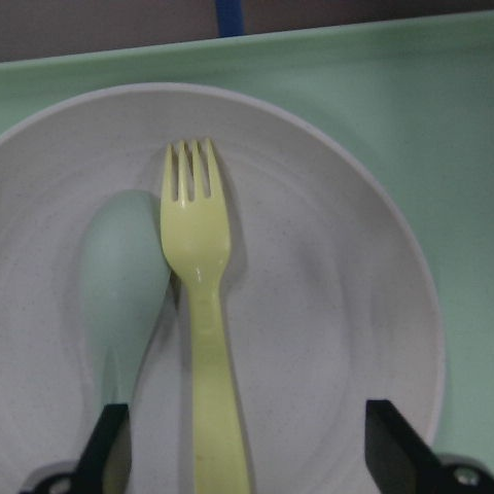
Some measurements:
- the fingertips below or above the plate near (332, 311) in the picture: below
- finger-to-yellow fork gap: 7.2 centimetres
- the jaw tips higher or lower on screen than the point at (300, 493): higher
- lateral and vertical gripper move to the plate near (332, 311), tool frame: right by 3.6 centimetres, up by 3.0 centimetres
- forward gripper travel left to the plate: 3.0 centimetres
